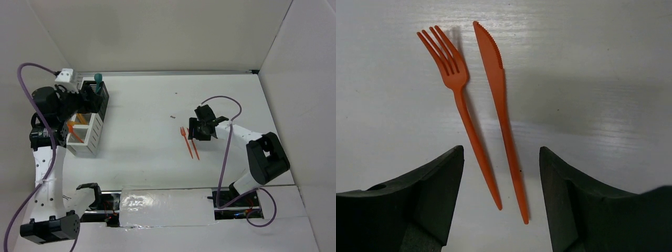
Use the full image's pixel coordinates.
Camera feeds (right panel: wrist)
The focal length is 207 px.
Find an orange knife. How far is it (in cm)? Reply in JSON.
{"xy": [501, 105], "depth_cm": 16.4}
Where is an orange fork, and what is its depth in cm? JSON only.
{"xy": [459, 100], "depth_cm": 16.7}
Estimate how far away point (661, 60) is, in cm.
12.8
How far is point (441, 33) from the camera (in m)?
0.14
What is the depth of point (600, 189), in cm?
7.2
